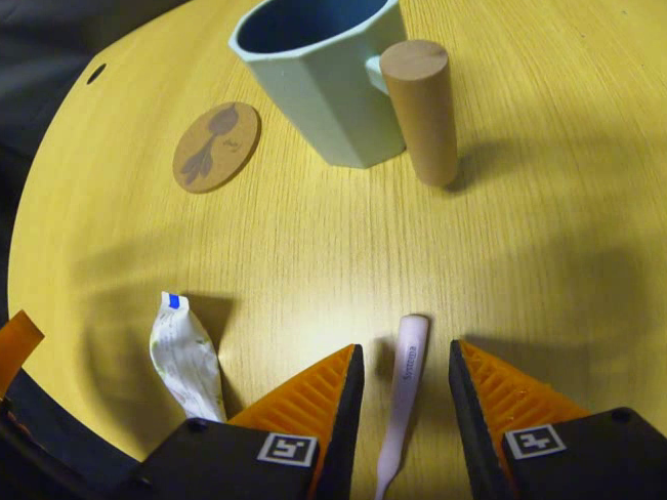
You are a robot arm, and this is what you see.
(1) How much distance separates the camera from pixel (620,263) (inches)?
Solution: around 4.5 in
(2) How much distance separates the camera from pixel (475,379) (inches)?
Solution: around 4.1 in
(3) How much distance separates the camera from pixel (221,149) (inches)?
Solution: around 8.4 in
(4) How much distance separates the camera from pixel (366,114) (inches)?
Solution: around 5.2 in
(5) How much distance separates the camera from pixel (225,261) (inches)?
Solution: around 7.7 in
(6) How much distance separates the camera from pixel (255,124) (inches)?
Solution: around 8.2 in
